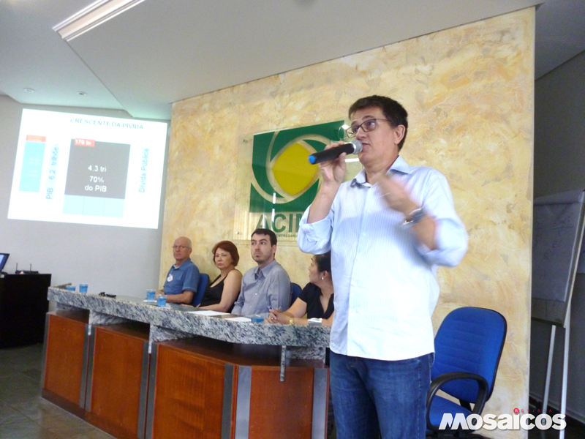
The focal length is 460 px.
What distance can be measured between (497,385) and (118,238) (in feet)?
15.6

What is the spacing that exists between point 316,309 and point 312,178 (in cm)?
150

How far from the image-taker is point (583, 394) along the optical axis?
336 cm

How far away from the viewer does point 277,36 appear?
3654 millimetres

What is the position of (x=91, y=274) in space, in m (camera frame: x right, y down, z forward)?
(-2.59, 0.70, 5.93)

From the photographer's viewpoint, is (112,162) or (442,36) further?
(112,162)

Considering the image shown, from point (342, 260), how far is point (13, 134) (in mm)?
6051

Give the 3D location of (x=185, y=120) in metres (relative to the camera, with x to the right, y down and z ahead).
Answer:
(-1.21, -1.12, 5.23)

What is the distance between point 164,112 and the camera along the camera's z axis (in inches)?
227

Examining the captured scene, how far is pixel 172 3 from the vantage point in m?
3.26

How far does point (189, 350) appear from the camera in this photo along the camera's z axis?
228 centimetres

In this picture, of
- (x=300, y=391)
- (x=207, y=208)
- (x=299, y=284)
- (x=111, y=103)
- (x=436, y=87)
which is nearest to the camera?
(x=300, y=391)

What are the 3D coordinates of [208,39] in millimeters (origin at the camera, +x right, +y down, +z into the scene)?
(-683, -1465, 3773)

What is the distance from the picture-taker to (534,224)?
12.2 ft

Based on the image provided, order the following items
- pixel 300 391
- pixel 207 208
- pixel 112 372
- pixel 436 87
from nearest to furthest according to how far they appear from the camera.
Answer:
pixel 300 391
pixel 112 372
pixel 436 87
pixel 207 208

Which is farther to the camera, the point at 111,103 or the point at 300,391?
the point at 111,103

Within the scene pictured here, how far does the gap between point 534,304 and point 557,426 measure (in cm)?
83

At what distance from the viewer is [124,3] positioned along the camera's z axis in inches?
133

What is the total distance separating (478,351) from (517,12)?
90.4 inches

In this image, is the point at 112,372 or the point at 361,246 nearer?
the point at 361,246

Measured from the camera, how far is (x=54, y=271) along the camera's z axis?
19.2ft

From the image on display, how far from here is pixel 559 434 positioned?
9.18 feet

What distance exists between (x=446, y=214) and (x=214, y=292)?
3.27 m
